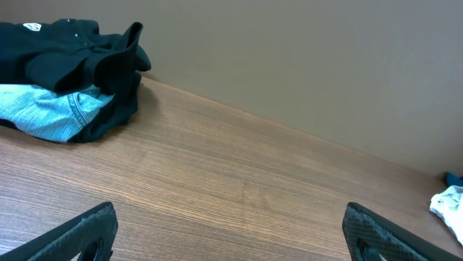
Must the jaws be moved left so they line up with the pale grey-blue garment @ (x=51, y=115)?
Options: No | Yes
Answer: Yes
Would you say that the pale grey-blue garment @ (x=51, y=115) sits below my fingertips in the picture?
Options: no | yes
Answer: no
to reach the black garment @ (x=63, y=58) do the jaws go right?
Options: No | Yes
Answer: No
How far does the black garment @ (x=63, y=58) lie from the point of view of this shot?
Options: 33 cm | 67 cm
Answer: 33 cm
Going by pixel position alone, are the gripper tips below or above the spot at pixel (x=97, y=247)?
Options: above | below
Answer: above
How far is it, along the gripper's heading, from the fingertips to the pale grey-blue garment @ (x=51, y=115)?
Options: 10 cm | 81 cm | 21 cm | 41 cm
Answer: 21 cm
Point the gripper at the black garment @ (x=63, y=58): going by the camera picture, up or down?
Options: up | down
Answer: up
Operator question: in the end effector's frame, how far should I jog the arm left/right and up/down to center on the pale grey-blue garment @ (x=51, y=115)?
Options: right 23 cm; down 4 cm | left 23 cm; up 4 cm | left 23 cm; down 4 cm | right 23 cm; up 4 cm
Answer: left 23 cm; down 4 cm
